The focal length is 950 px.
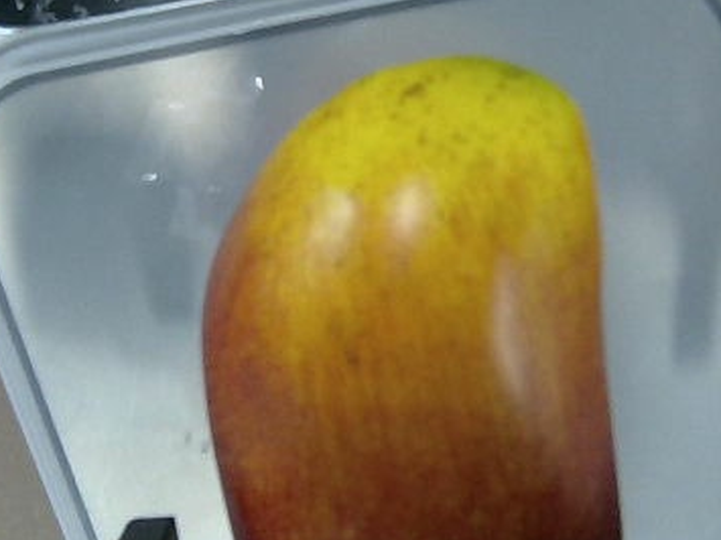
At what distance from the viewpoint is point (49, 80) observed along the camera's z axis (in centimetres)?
16.7

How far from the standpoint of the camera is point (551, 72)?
17.2cm

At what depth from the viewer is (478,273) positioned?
0.128m

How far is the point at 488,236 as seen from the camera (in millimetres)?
128

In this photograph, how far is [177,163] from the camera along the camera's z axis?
17.4 centimetres

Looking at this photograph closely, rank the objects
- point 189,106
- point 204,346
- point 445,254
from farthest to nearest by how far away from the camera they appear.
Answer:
point 189,106 → point 204,346 → point 445,254

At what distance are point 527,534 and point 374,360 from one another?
0.110ft

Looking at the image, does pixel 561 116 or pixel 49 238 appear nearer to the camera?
pixel 561 116

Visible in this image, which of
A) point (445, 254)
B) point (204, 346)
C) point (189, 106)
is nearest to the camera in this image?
point (445, 254)

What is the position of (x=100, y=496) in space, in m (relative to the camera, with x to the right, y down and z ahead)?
(-0.055, 0.048, 0.204)

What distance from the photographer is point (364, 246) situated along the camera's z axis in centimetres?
12.8

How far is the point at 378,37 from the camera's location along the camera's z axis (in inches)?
6.58

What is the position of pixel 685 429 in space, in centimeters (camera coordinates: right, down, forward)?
(7.1, 3.5, 20.8)

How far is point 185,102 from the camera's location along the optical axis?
17.0 cm

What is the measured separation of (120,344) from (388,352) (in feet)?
0.257

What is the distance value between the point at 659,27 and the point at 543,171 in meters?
0.053

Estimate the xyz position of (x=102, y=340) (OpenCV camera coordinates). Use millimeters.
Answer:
(-50, 14, 188)

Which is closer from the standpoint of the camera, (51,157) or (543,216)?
(543,216)

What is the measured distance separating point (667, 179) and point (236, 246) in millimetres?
88

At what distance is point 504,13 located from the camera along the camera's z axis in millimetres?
166

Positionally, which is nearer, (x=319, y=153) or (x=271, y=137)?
(x=319, y=153)

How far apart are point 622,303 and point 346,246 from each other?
3.41 inches

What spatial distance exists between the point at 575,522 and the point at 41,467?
0.114 m
